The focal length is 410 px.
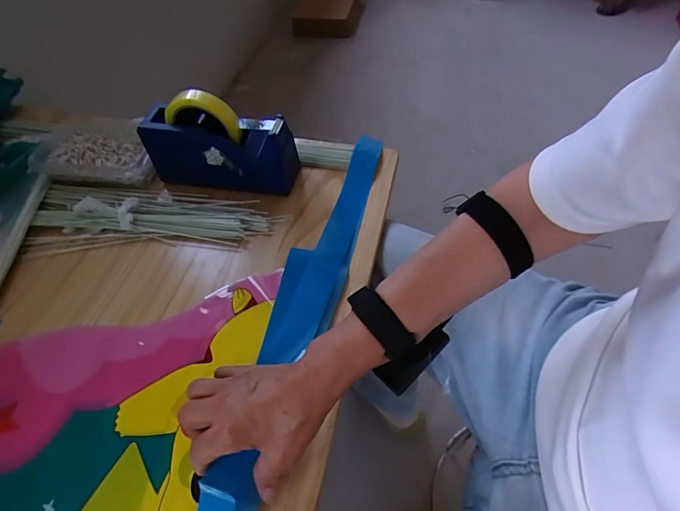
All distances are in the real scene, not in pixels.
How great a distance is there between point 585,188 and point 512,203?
0.054 metres

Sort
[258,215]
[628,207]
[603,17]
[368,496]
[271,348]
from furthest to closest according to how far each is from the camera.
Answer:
[603,17], [368,496], [258,215], [271,348], [628,207]

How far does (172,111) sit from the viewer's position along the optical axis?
0.529 meters

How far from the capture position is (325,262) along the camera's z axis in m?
0.500

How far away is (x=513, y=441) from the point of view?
1.270 ft

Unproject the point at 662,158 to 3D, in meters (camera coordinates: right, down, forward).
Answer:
(0.169, -0.051, 0.212)

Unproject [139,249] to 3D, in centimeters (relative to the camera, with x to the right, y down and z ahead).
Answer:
(-27.1, -0.7, 54.8)

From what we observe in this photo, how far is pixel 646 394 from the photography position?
0.776 ft

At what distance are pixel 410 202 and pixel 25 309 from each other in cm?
104.7

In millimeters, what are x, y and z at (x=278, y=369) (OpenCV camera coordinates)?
(-53, 99, 349)

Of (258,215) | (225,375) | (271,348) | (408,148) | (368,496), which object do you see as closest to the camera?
(225,375)

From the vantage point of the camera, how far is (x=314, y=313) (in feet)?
1.563

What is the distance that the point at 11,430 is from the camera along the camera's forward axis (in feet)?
1.344

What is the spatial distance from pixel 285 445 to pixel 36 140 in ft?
2.185

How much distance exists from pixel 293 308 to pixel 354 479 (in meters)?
0.540

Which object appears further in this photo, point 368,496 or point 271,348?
point 368,496

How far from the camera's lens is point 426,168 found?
139.6 centimetres

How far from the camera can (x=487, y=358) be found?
0.433m

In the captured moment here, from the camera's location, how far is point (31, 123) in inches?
27.24

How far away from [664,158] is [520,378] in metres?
0.262

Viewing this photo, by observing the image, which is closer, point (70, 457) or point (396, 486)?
point (70, 457)

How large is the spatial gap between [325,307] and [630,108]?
0.345m

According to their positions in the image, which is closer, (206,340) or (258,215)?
(206,340)
